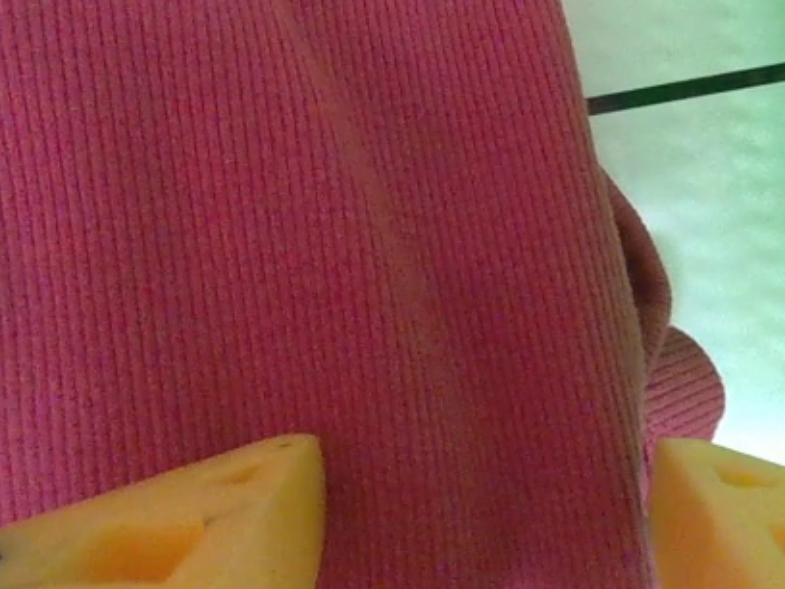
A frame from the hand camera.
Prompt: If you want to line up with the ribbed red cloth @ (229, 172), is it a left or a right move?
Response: left

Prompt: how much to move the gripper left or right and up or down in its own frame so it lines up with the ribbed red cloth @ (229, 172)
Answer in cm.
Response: 3.5 centimeters left and 3.0 centimeters up

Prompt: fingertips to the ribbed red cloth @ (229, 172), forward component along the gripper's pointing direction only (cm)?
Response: ~2.4 centimeters

